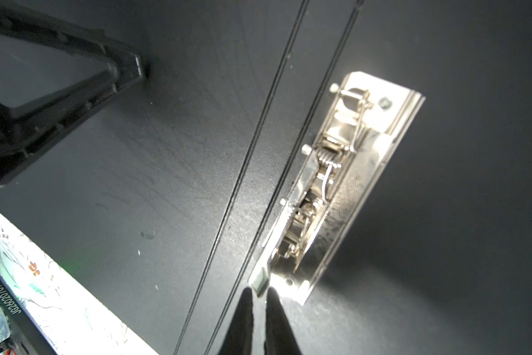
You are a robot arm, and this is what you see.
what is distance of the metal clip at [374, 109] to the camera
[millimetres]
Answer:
approx. 80 mm
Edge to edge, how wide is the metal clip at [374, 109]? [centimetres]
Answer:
approx. 3.1 cm
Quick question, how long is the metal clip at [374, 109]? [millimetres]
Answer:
approx. 100 mm
